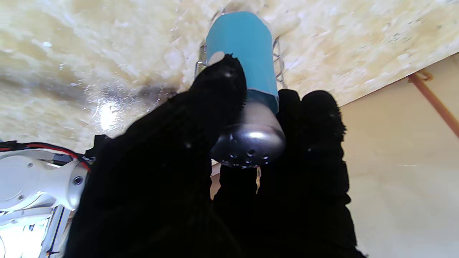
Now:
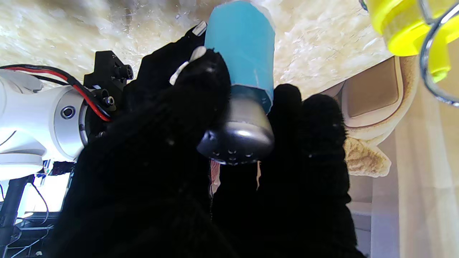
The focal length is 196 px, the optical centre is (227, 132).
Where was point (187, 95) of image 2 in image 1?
on the gripper
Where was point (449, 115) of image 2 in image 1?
hidden
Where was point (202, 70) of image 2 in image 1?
on the gripper
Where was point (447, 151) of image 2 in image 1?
hidden
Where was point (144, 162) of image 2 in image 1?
on the gripper
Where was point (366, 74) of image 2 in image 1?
hidden
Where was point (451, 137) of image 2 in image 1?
hidden
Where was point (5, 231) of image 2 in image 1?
out of view
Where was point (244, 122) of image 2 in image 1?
moved
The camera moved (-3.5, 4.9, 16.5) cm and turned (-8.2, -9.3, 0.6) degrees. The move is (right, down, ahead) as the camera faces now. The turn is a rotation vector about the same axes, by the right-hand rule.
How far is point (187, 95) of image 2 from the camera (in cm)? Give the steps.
Match in image 1: it moves with the camera, so can't triangulate
Estimated depth ≈ 7.7 cm
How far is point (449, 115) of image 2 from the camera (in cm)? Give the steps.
Match in image 1: hidden, so can't triangulate
Estimated depth ≈ 24.5 cm
